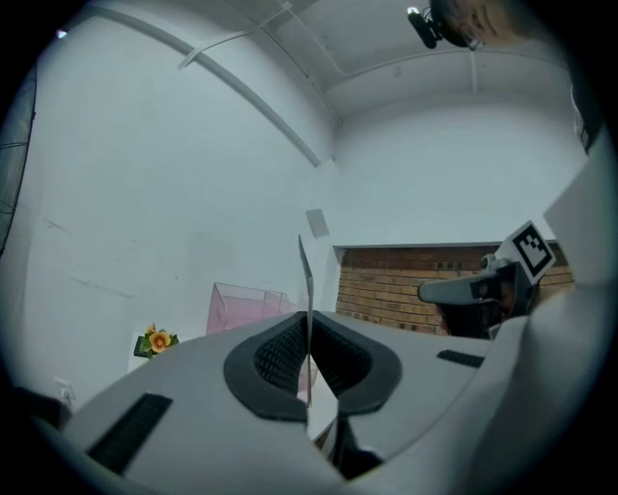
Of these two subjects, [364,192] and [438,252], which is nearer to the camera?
[438,252]

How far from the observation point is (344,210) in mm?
1082

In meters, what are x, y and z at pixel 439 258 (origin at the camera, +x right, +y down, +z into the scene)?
(0.834, 0.084, 0.731)

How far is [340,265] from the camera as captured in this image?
3.697 ft

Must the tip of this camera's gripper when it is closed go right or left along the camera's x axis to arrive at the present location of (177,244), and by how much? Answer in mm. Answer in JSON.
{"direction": "left", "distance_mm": 512}

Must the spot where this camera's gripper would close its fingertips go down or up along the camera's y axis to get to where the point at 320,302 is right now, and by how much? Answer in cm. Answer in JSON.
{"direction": "down", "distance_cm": 33.2}

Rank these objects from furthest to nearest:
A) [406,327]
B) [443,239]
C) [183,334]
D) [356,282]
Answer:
[356,282] → [406,327] → [443,239] → [183,334]

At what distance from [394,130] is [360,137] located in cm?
33.0

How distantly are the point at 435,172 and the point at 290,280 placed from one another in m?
1.235

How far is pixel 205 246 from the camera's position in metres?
0.541

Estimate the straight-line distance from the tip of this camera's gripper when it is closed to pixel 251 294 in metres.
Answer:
0.547

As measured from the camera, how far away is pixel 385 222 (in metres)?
0.874

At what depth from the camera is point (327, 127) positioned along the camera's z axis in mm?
1274

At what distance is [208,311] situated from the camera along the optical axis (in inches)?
20.77

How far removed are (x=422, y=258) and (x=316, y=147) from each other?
3.850 ft

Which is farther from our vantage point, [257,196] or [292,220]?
[292,220]

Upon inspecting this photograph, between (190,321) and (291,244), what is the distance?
693 millimetres

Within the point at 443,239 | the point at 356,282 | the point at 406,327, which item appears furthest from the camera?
the point at 356,282

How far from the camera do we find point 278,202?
0.866 meters

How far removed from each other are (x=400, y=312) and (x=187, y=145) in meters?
1.436

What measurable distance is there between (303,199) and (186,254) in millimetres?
821

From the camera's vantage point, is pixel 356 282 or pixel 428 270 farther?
pixel 356 282

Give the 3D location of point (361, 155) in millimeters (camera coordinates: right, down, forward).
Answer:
(479, -802, 1129)

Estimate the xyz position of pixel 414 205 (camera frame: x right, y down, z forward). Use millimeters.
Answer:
(678, -253, 785)

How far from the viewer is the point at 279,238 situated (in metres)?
0.873

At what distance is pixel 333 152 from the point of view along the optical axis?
132.6cm

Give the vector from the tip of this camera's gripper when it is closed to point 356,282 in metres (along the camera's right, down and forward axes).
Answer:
(0.351, 0.220, 0.906)
